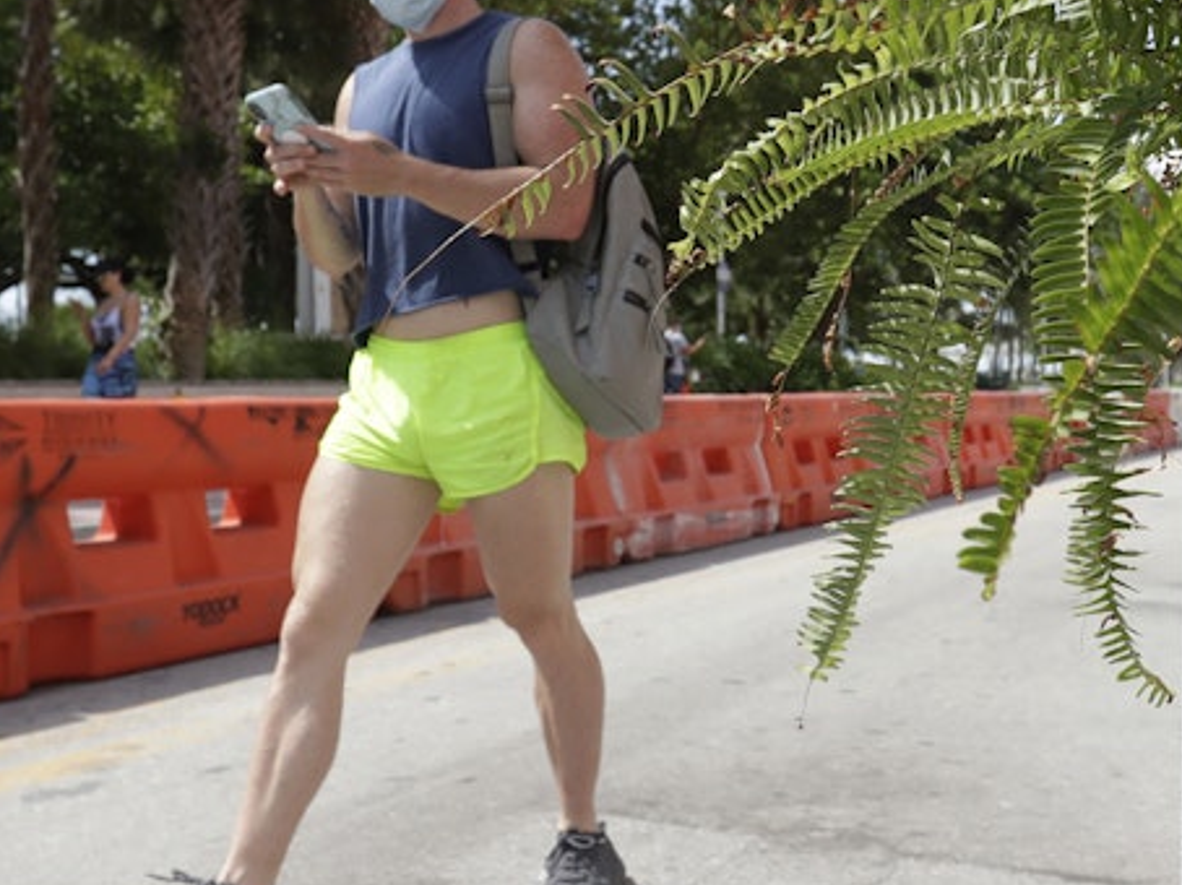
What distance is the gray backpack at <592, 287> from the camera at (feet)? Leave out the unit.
10.5
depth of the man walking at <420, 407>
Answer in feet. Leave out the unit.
10.4
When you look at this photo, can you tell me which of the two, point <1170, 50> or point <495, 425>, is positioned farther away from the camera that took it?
point <495, 425>
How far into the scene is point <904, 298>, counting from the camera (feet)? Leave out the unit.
6.4
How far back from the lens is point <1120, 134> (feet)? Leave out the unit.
5.9
